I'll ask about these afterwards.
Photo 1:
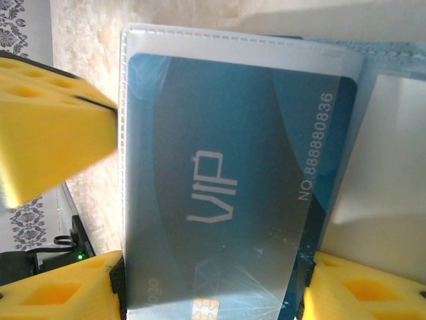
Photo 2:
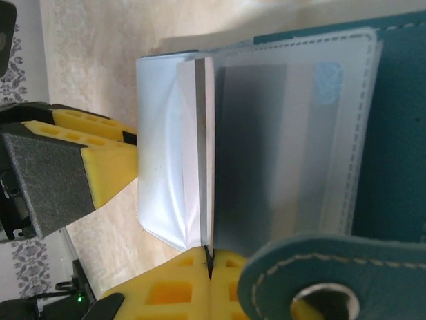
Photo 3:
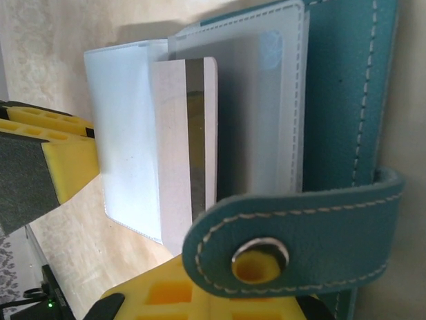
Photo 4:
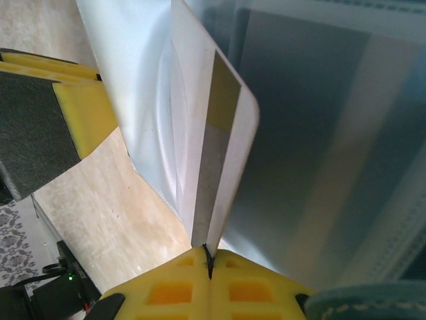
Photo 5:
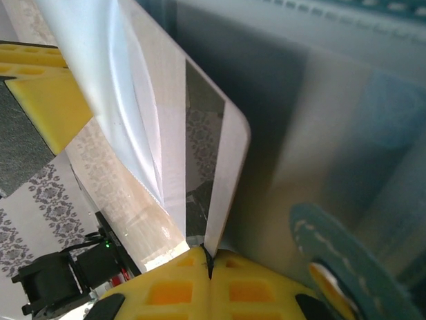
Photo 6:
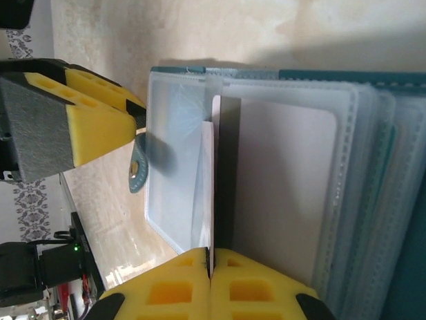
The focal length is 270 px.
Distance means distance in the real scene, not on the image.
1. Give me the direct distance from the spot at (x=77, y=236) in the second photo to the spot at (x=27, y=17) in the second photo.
434 millimeters
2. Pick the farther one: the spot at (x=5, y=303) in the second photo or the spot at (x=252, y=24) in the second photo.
The spot at (x=5, y=303) in the second photo
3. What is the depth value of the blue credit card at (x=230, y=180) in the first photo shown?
71 millimeters
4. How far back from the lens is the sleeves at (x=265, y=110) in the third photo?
72 millimeters
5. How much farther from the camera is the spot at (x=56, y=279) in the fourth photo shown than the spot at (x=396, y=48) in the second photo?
347 millimeters
